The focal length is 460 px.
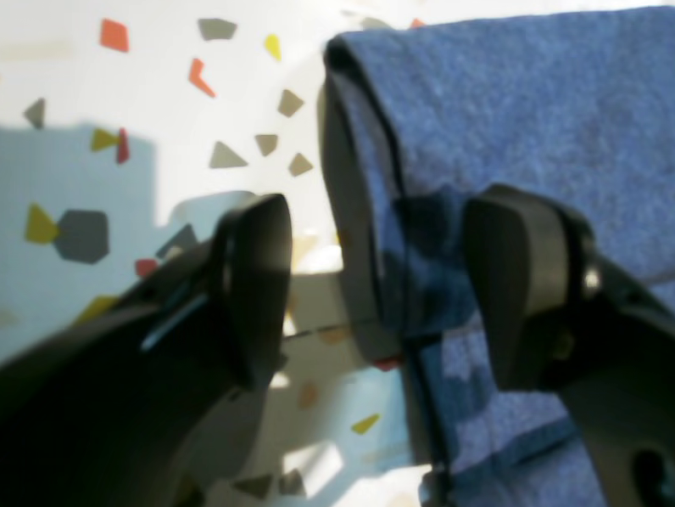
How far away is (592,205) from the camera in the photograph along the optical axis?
0.135 m

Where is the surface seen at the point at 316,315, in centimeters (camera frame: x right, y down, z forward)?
(-0.6, 1.9, 14.5)

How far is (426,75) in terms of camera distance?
123 millimetres

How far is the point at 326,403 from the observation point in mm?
144

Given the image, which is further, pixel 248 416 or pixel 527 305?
pixel 248 416

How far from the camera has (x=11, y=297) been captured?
0.442ft

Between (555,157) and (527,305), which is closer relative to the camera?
(527,305)

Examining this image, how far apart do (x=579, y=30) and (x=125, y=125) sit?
14.8 centimetres

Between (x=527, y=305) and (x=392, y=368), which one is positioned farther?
(x=392, y=368)

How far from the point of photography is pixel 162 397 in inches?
3.01

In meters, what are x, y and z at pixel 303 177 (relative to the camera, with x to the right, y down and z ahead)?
(-0.010, -0.024, 0.147)

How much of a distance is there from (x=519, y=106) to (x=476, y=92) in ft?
0.051

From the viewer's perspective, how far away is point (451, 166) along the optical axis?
120mm

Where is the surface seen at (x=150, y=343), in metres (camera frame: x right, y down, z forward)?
(-0.027, 0.013, 0.072)

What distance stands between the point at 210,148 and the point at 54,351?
89mm

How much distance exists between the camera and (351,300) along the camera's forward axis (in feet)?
0.481

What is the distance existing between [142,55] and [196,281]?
3.53 inches

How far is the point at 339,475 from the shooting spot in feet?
0.470

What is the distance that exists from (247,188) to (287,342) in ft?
0.159

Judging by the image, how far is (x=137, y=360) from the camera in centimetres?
7.1

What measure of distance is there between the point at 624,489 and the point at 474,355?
6.9cm
